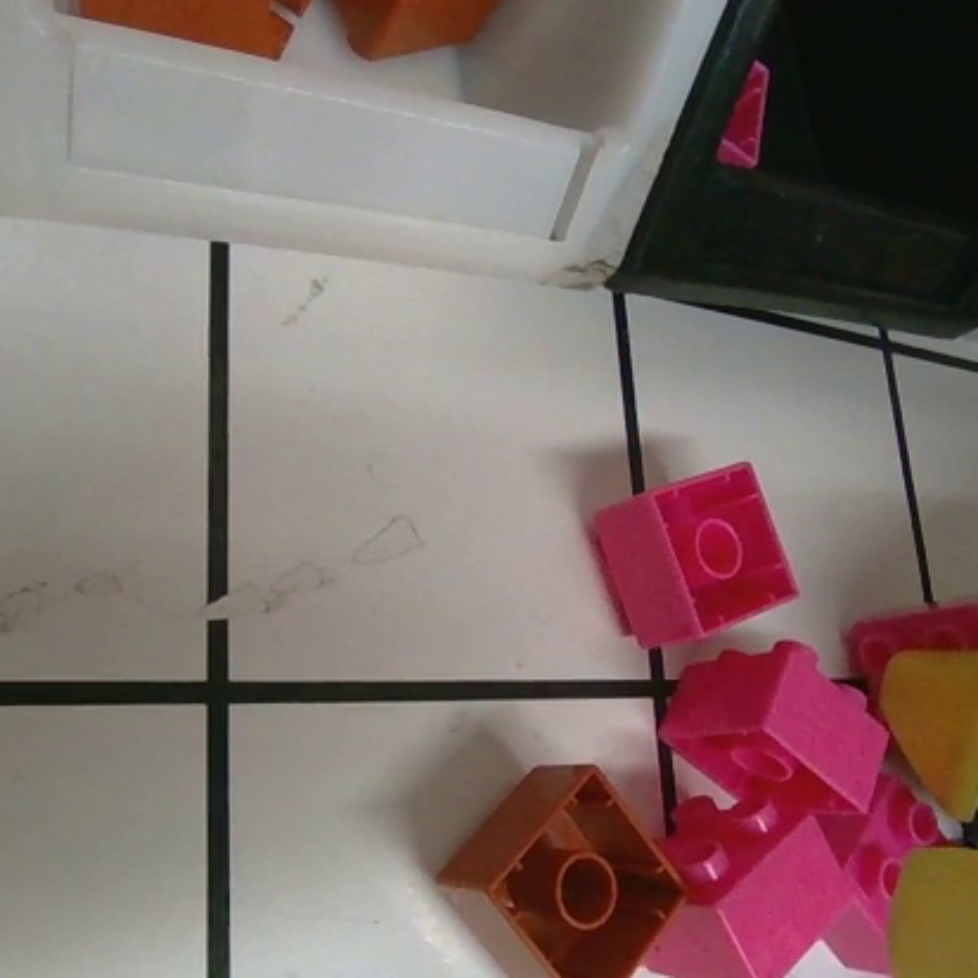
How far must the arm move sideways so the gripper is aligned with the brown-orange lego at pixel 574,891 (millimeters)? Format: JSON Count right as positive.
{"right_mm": 28}
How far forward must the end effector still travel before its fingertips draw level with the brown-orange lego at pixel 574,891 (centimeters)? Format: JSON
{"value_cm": 5.9}
